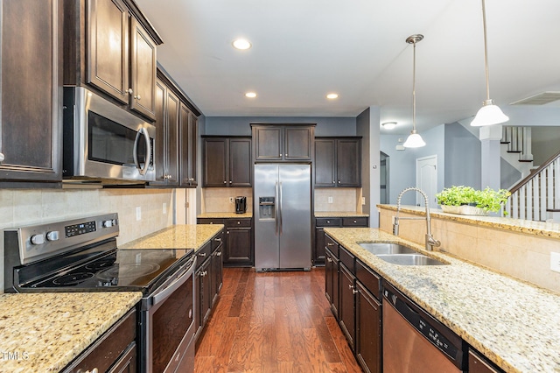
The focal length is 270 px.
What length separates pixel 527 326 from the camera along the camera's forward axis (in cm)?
91

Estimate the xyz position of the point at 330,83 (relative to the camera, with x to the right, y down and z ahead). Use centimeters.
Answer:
(63, -129, 345)

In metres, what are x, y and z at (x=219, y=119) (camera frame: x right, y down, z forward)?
(-1.11, -1.22, 5.00)

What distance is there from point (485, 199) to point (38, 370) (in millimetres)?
2401

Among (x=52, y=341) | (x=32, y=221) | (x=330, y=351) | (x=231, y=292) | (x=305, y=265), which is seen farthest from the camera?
(x=305, y=265)

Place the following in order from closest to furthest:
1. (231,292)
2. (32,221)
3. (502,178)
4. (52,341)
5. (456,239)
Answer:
(52,341)
(32,221)
(456,239)
(231,292)
(502,178)

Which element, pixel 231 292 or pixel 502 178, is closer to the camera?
pixel 231 292

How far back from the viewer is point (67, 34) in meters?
1.16

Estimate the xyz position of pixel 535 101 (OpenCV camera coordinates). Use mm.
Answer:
(3861, -1291, 4160)

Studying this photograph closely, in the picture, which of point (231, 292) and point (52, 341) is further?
point (231, 292)

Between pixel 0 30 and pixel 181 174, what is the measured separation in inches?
80.1

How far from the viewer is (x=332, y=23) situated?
217 cm

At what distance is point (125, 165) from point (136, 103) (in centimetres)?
38

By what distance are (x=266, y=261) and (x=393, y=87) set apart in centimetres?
310

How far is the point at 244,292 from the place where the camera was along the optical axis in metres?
3.47

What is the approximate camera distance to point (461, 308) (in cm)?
105

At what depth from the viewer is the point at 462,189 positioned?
2166 millimetres

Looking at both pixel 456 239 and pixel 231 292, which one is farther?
pixel 231 292

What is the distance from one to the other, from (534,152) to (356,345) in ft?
24.6

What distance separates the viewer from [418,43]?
2.48 metres

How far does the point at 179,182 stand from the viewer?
2807 millimetres

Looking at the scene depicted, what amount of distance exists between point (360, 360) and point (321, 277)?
2106 millimetres

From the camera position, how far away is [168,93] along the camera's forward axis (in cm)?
256
